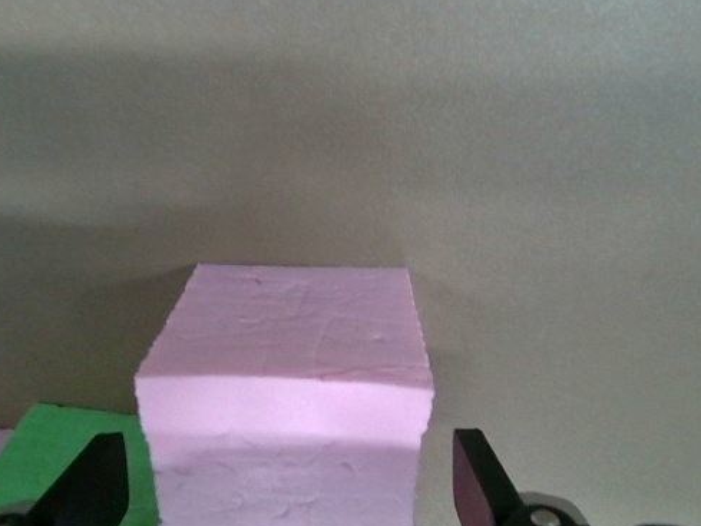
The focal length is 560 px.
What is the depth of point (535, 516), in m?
0.105
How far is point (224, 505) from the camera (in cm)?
12.4
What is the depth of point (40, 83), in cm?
14.7
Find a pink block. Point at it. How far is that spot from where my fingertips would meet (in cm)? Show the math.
Where the fingertips would meet: pixel (291, 440), depth: about 16.4 cm
Pink block: pixel (284, 380), depth: about 11.3 cm
Ahead = object depth - fingertip depth = 11.3 - 16.4 = -5.1 cm
Right of the fingertips: about 0.2 cm
Down from the fingertips: about -3.1 cm
Total distance = sqrt(ahead^2 + right^2 + down^2) = sqrt((-5.1)^2 + 0.2^2 + (-3.1)^2) = 6.0 cm
